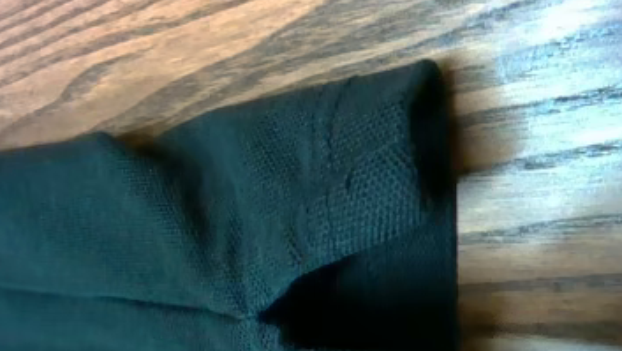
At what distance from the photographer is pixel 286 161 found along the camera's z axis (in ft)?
0.383

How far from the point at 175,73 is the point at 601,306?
0.340 ft

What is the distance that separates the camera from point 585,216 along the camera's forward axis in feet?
0.293

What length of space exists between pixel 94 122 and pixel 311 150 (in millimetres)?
76

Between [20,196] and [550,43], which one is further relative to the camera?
[20,196]

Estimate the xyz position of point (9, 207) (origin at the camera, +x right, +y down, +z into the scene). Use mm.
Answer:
(-91, 10, 185)

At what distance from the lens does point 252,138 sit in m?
0.123

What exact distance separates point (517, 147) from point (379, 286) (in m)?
0.040

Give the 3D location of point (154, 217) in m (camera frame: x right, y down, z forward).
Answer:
(-0.037, 0.011, 0.143)

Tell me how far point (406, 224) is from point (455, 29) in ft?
0.113

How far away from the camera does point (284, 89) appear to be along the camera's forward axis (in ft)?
0.396

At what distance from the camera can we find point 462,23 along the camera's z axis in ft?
0.315

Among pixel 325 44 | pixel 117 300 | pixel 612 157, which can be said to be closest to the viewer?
pixel 612 157

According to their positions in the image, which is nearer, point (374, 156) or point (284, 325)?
point (374, 156)

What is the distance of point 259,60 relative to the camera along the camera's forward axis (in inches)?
4.84

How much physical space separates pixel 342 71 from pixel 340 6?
12 millimetres

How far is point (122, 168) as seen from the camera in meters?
0.147

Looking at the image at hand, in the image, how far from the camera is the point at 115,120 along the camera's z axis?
15.5 cm

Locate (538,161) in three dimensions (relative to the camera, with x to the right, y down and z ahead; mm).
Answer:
(38, -2, 92)

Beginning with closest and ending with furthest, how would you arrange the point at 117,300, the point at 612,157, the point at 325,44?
the point at 612,157
the point at 325,44
the point at 117,300

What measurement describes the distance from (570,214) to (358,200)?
3.6cm

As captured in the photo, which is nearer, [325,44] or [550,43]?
[550,43]

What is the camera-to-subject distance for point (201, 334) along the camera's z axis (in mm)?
148
